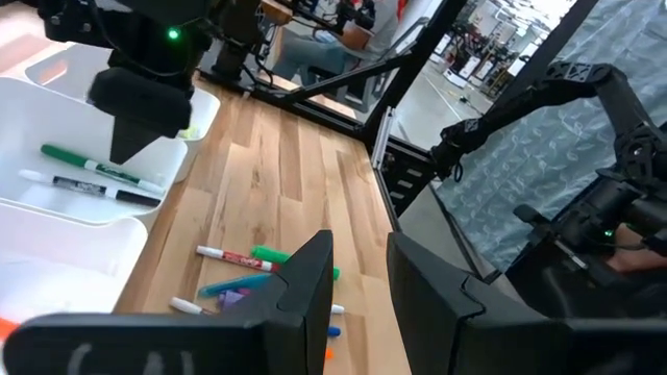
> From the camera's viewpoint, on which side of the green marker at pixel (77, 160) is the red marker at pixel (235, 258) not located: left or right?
Left.
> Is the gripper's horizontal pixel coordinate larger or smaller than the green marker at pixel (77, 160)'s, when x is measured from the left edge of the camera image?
Larger.
